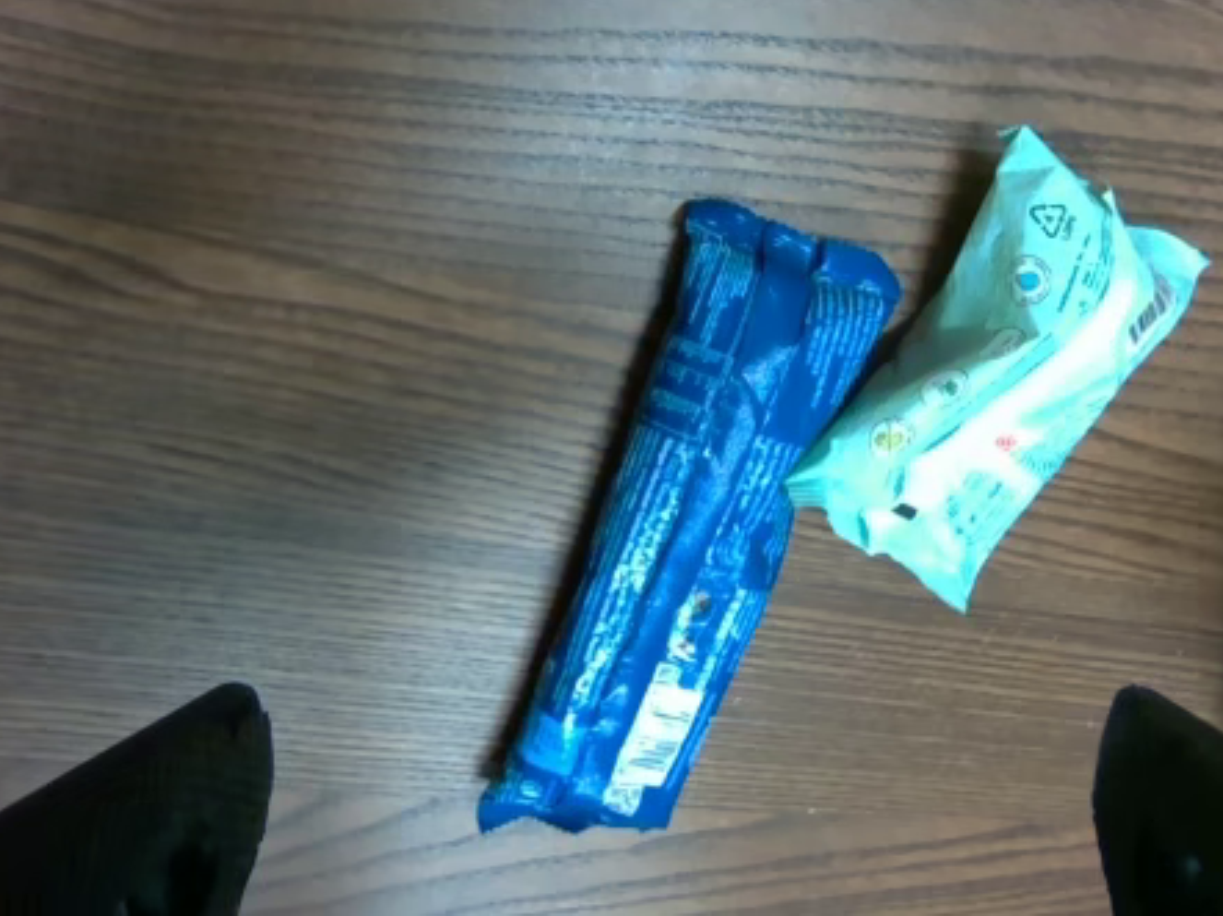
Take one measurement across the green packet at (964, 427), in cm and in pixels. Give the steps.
True span: about 11.4 cm
Endpoints: (883, 553), (1112, 200)
Span in the image = sqrt((1112 - 883)^2 + (553 - 200)^2) = 421 px
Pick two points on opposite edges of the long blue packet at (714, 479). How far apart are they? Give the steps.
True span: about 18.4 cm
Endpoints: (594, 823), (800, 233)
Span in the image = sqrt((800 - 594)^2 + (823 - 233)^2) = 625 px
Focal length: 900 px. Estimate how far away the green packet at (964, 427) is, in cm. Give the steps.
Depth = focal length * true span / span in the image = 900 * 11.4 / 421 = 24.4 cm
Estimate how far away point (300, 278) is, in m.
0.227
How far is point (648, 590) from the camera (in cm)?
24.8
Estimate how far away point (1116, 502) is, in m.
0.306
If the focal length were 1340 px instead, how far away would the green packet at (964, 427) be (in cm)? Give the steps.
Depth = focal length * true span / span in the image = 1340 * 11.4 / 421 = 36.3 cm
